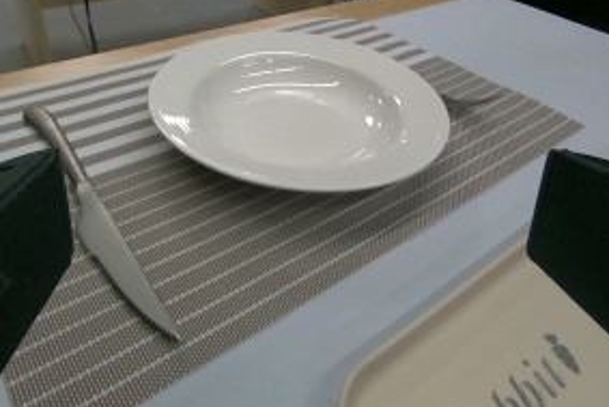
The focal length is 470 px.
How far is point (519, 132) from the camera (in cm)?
38.2
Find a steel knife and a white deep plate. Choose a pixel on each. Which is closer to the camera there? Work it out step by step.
Steel knife: pixel (100, 227), depth ≈ 27.1 cm
White deep plate: pixel (300, 108), depth ≈ 37.7 cm
Compare the depths: 27.1 < 37.7
Answer: steel knife
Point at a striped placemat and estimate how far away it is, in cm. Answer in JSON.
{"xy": [246, 246], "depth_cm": 26.9}
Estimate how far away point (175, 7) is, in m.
2.479
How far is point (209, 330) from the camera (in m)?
0.226
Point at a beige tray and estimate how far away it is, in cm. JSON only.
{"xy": [485, 360], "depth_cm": 21.8}
